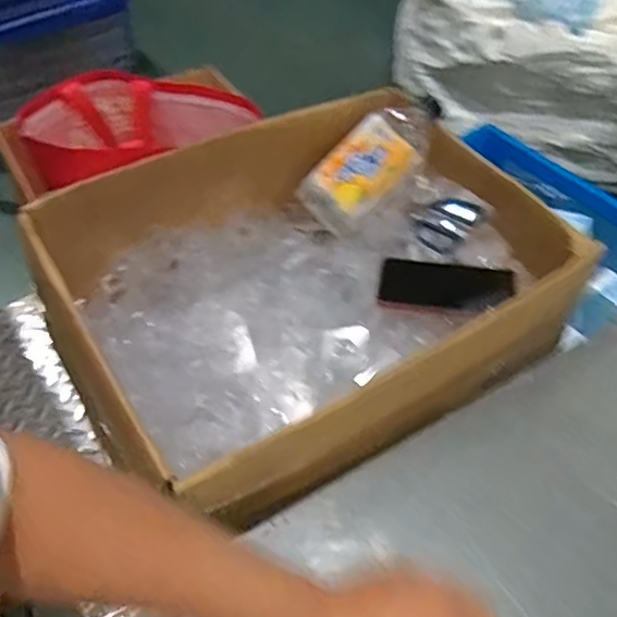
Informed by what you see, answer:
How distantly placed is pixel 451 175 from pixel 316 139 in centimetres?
18.4

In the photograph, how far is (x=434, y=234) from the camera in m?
0.814

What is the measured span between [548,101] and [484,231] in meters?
1.172

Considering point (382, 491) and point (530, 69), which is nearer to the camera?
point (382, 491)

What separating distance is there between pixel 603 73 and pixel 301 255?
51.12 inches

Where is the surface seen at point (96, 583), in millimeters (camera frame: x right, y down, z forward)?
(-109, 142, 326)

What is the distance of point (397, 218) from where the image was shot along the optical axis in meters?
0.844

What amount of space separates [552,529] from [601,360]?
0.213 metres

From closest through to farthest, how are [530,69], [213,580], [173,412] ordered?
[213,580] < [173,412] < [530,69]

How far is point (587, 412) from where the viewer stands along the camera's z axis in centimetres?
66.9

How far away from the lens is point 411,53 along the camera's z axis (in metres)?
2.076

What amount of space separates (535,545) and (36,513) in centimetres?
45.5

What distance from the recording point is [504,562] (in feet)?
1.898

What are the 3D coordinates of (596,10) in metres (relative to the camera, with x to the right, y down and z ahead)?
(0.867, -0.897, 1.911)

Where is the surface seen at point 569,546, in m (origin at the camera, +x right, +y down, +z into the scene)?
(0.238, 0.217, 0.585)

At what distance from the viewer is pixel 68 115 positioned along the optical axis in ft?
2.932

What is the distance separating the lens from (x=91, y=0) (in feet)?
6.433

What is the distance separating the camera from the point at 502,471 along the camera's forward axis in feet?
2.038

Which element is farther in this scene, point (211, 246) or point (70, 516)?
point (211, 246)

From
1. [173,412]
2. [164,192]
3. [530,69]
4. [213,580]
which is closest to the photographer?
[213,580]

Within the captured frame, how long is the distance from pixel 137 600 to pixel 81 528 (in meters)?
0.055

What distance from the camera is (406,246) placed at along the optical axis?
823mm
